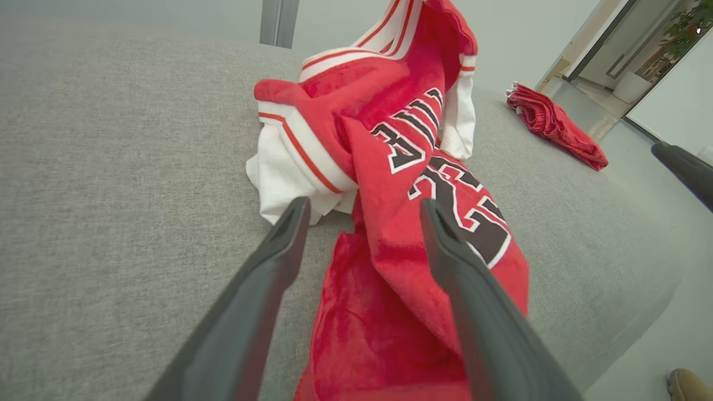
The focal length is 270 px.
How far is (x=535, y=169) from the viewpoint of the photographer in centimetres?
35.8

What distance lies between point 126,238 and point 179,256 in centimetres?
2.9

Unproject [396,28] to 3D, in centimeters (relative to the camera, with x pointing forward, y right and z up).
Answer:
(22.6, 3.4, 13.8)

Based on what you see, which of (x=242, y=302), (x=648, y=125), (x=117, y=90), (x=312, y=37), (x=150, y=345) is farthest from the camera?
(x=648, y=125)

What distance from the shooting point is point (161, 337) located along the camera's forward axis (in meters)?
0.120

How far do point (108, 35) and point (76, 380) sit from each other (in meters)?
0.312

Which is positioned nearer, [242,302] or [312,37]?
[242,302]

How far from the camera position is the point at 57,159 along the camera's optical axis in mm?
152

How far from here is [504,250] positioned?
147mm

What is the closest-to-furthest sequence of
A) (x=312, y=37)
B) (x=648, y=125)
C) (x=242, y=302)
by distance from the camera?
(x=242, y=302) < (x=312, y=37) < (x=648, y=125)

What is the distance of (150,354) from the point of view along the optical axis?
115 millimetres

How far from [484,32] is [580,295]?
2.784 ft

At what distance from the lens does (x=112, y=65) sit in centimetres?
22.4

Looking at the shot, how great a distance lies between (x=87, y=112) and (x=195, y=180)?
9.8 centimetres

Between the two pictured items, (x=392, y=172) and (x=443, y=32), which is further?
(x=443, y=32)

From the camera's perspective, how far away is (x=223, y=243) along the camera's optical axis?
154 mm

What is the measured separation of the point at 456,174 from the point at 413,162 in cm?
7.1

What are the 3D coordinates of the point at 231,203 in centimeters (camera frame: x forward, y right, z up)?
(17.1, -8.0, -0.7)

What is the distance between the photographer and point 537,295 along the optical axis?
0.717 ft

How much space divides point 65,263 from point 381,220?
0.502 ft

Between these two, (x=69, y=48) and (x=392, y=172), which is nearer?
(x=392, y=172)

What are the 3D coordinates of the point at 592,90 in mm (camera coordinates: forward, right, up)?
(3468, 3143, 1343)

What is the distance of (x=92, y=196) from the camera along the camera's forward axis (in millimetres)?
146
